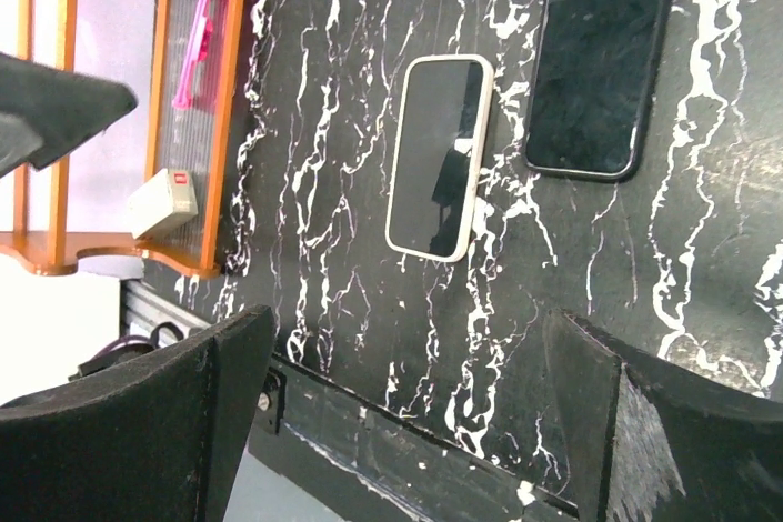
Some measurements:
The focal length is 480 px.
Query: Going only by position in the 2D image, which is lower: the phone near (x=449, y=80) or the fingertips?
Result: the fingertips
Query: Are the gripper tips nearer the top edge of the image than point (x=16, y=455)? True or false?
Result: true
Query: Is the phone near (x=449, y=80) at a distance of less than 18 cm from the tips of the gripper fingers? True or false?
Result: false
